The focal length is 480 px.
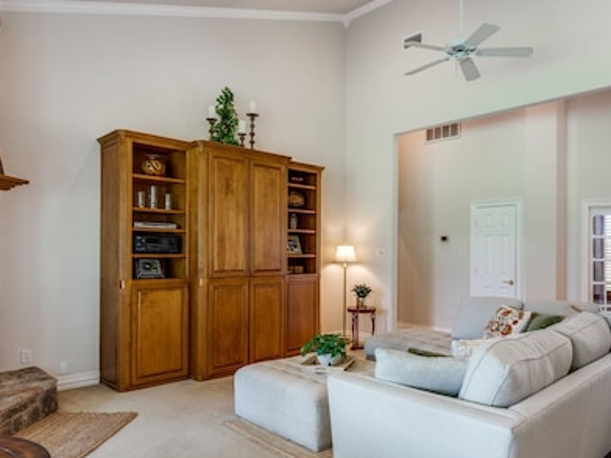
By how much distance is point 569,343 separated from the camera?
240 cm

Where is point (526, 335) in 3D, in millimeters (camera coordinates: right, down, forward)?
(1101, 532, 2298)

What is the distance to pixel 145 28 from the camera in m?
5.18

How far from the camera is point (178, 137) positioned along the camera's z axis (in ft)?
17.4

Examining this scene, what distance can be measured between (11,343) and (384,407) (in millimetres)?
3703

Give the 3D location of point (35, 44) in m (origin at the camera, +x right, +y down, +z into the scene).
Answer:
(-2.41, -1.65, 4.67)

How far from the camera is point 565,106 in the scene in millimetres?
6507

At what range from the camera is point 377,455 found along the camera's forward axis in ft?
7.06

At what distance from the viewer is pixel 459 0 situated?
17.0ft

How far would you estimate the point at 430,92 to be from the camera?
5431 mm

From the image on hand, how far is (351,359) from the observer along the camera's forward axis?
12.6 ft

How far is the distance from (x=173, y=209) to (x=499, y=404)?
3877 mm

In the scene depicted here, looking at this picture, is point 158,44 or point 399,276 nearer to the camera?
point 158,44

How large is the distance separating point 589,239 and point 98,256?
610cm

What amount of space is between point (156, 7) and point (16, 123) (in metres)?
1.81

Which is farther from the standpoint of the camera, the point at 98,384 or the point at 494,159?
the point at 494,159

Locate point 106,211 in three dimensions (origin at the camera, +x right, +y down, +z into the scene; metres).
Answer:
(-1.84, -0.16, 4.72)

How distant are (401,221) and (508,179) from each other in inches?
74.8

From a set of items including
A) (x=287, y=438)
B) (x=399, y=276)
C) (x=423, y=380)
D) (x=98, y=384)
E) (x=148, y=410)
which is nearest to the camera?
(x=423, y=380)

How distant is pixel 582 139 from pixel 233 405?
5.75 metres

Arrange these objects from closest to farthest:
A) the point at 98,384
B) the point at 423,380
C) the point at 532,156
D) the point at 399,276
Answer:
1. the point at 423,380
2. the point at 98,384
3. the point at 532,156
4. the point at 399,276

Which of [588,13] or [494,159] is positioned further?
[494,159]

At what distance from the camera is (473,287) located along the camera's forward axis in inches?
273
